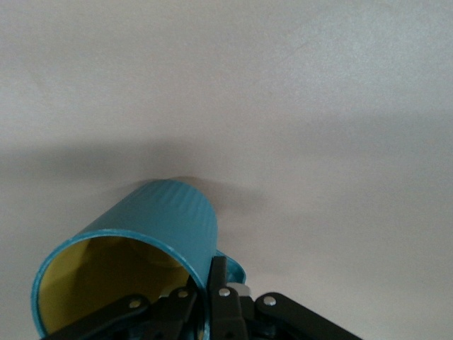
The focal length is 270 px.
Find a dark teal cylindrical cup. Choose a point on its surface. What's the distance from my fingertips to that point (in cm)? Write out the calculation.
Where the fingertips would meet: pixel (210, 270), depth ≈ 16.4 cm
Dark teal cylindrical cup: pixel (154, 240), depth ≈ 11.7 cm
Forward = object depth - fingertip depth = 11.7 - 16.4 = -4.7 cm
Right of the fingertips ≈ -2.1 cm
Down from the fingertips ≈ -3.0 cm
Straight-line distance = √(forward² + right² + down²) = √((-4.7)² + (-2.1)² + (-3.0)²) = 6.0 cm
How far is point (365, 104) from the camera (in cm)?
21.5
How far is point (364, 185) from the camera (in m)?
0.231
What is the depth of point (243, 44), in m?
0.206
